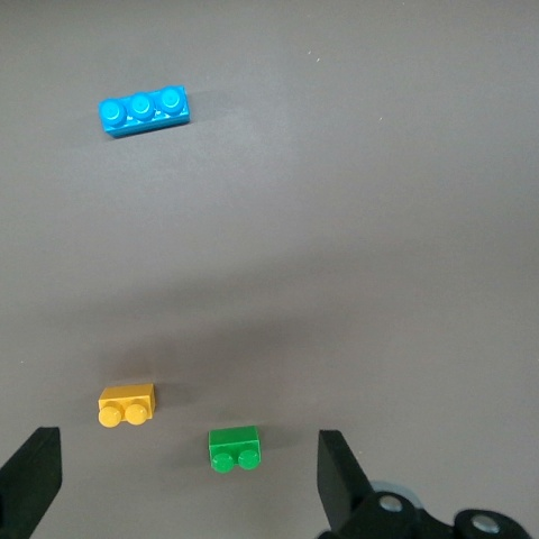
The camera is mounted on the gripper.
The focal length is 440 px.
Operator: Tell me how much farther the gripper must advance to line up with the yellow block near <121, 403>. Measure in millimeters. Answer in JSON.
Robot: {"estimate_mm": 346}
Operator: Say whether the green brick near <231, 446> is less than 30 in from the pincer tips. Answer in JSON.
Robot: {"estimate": true}
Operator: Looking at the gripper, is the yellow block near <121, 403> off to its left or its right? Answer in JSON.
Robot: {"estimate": "left"}
